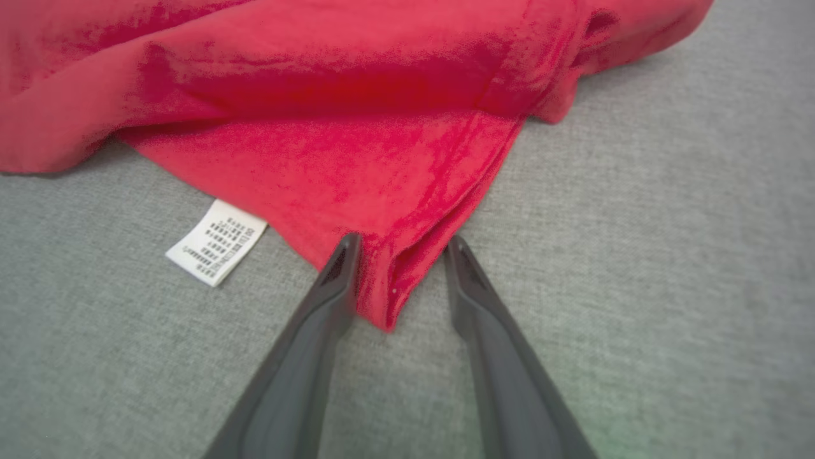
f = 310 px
The red garment located at [332, 110] is how far from the camera? Use cm. Use a full sentence.
Answer: The distance from the camera to the red garment located at [332, 110] is 12.1 cm.
The white care label located at [225, 234] is how far from the camera? Use cm. Use a full sentence.
Answer: The distance from the camera to the white care label located at [225, 234] is 10.7 cm.
How far should the jaws open to grab the white care label located at [225, 234]? Use cm. Use a full sentence.
Answer: The breadth of the white care label located at [225, 234] is about 2.6 cm.
I need the actual distance from the white care label located at [225, 234] to the red garment located at [332, 110], not the on-screen one. Use cm. Use a full sentence.
Answer: The white care label located at [225, 234] and the red garment located at [332, 110] are 6.0 cm apart.
